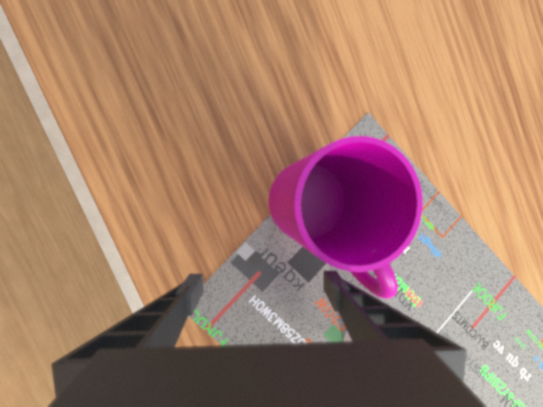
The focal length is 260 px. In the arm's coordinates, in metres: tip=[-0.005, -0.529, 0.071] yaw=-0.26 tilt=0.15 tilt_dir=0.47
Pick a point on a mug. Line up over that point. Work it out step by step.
Mug: pixel (351, 208)
Spot straight below the gripper: (254, 255)
Gap right in the picture ≈ 0.075 m
Gap up in the picture ≈ 0.038 m
Picture right, in the arm's axes = (cos(yaw), sin(yaw)) = (cos(-0.26), sin(-0.26)) = (0.966, -0.257)
Picture up, in the arm's axes = (-sin(yaw), cos(yaw)) = (0.257, 0.966)
Move = gap right × picture right + gap up × picture up = 0.075 × (0.966, -0.257) + 0.038 × (0.257, 0.966) = (0.082, 0.017) m
Goal = tip + move = (-0.005, -0.529) + (0.082, 0.017) = (0.077, -0.512) m
Length of the move = √(0.082² + 0.017²) = 0.084 m
Lined up already (within 0.02 m)? 0.084 ≥ 0.02, so no
